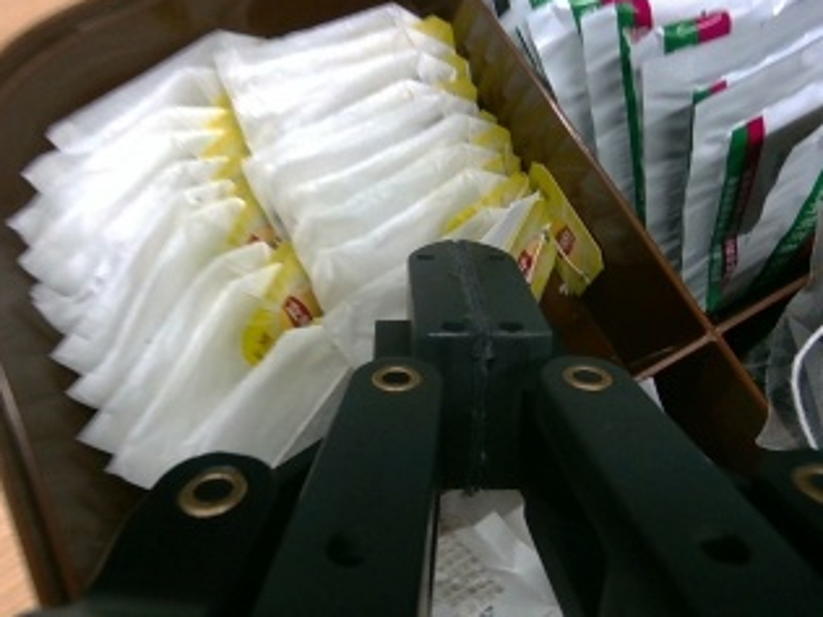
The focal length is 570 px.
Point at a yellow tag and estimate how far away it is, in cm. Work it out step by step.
Position in the image: (287, 311)
Opposite edges: (264, 301), (310, 320)
Apparent size = √((310 - 264)² + (320 - 301)²) = 50 px
True size ≈ 1.2 cm
Depth = focal length × true size / apparent size = 570 × 1.2 / 50 = 13.7 cm
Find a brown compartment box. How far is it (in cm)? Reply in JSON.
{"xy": [636, 324], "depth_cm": 12.9}
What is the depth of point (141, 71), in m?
0.142
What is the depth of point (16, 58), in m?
0.123
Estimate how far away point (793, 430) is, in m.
0.099
